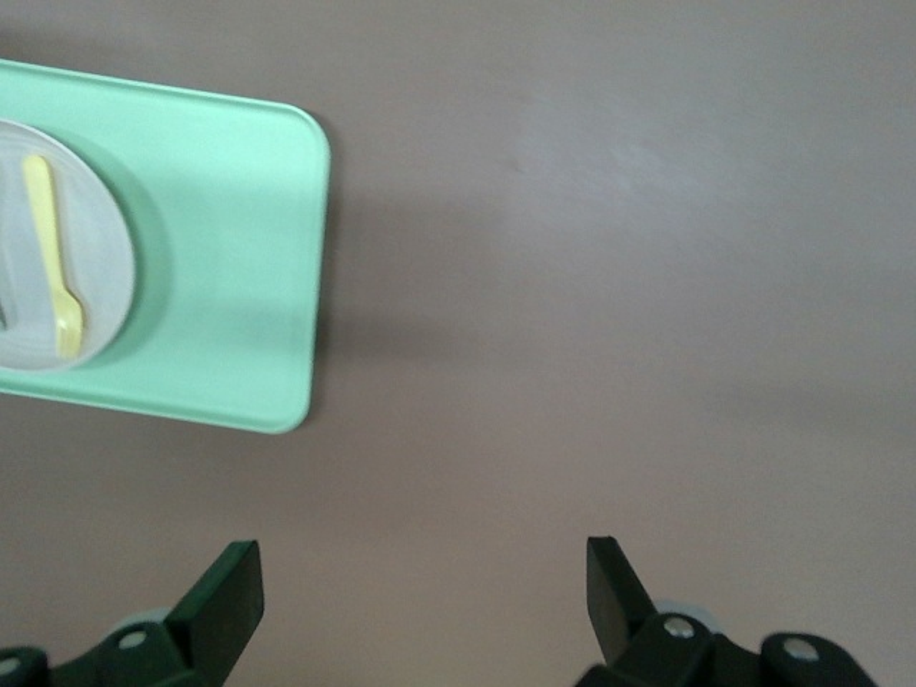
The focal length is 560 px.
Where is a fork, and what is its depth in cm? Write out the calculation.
Position in the image: (36, 168)
Edge pixels: (36, 155), (74, 356)
Apparent size = √((74 - 36)² + (356 - 155)²) = 205 px
Physical size ≈ 16.1 cm
Distance from the camera = focal length · physical size / apparent size = 560 · 16.1 / 205 = 44.0 cm
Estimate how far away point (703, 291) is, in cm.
44.2
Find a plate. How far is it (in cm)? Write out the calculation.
Position in the image: (96, 249)
Edge pixels: (67, 148), (67, 367)
Apparent size = 367 - 148 = 219 px
Physical size ≈ 17.8 cm
Distance from the camera = focal length · physical size / apparent size = 560 · 17.8 / 219 = 45.5 cm
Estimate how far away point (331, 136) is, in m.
0.42
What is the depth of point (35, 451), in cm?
50.0
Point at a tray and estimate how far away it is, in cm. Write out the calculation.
Position in the image: (215, 178)
Edge pixels: (127, 409), (176, 90)
Apparent size = √((176 - 127)² + (409 - 90)²) = 323 px
Physical size ≈ 27.0 cm
Distance from the camera = focal length · physical size / apparent size = 560 · 27.0 / 323 = 46.8 cm
